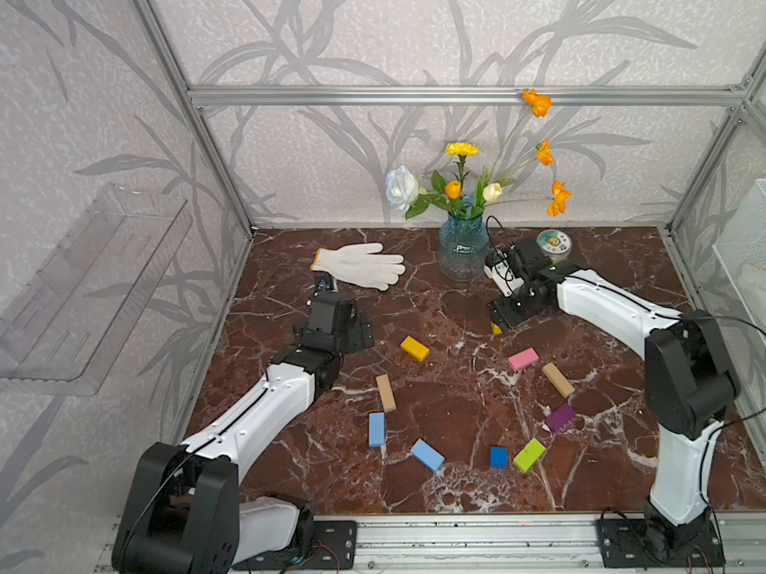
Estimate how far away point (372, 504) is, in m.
0.796
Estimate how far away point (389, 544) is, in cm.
76.4
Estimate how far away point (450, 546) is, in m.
0.767
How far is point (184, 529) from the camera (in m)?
0.412
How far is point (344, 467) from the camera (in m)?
0.838
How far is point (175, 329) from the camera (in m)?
0.959
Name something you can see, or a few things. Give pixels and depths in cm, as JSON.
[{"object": "yellow rectangular block", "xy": [416, 350], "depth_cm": 98.8}, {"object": "lime green block", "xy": [533, 451], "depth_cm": 84.7}, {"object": "white knit glove", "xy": [366, 265], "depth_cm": 114.6}, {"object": "purple block", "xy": [559, 419], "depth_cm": 89.4}, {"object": "blue glass vase", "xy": [464, 243], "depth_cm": 103.3}, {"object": "dark blue cube block", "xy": [499, 456], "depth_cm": 84.9}]
